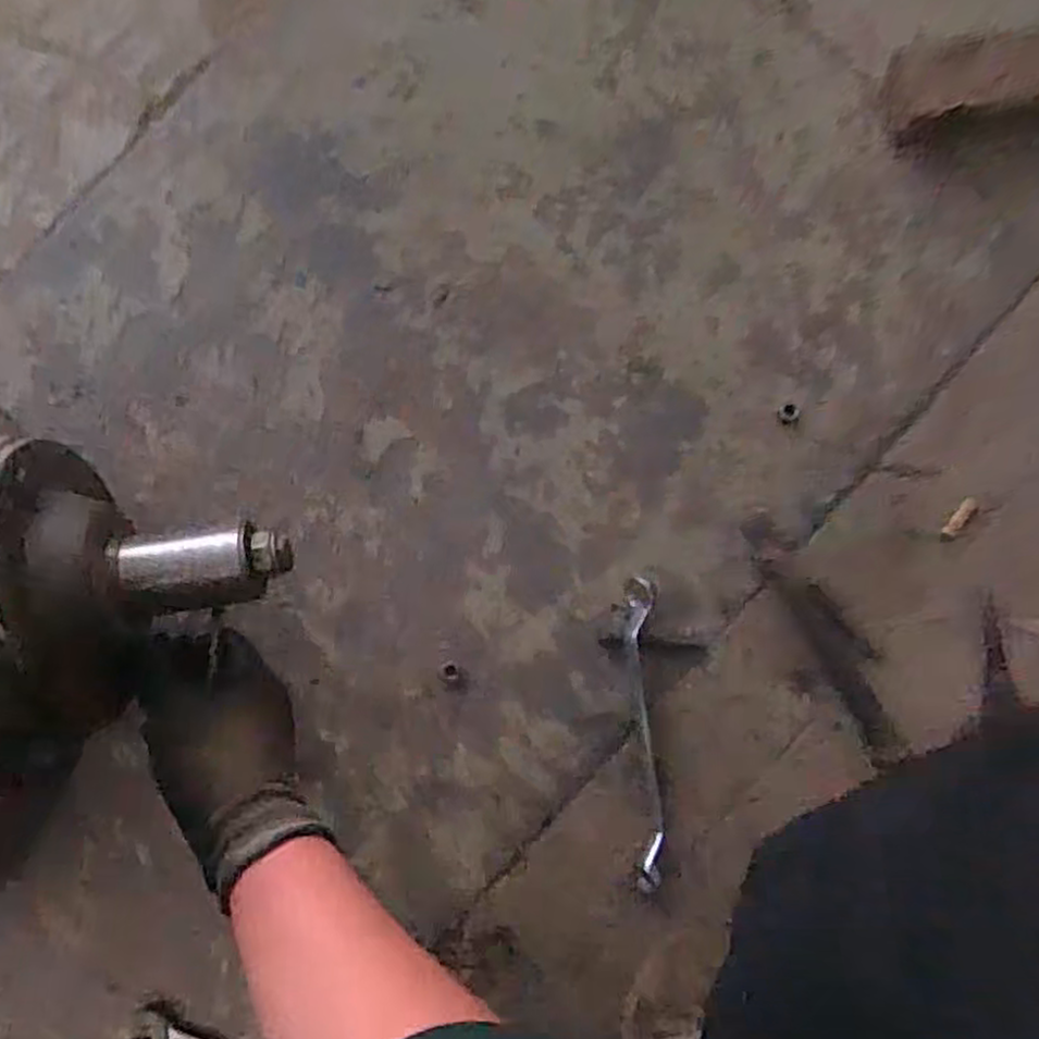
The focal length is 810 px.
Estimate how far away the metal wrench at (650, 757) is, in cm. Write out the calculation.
Edges: (637, 577), (652, 895)
Physical size across the line of sight ≈ 25.7 cm
Size in pixels = √((652 − 637)² + (895 − 577)²) = 318 px
Distance = focal length × physical size ÷ size in pixels = 810 × 25.7 ÷ 318 = 65.5 cm
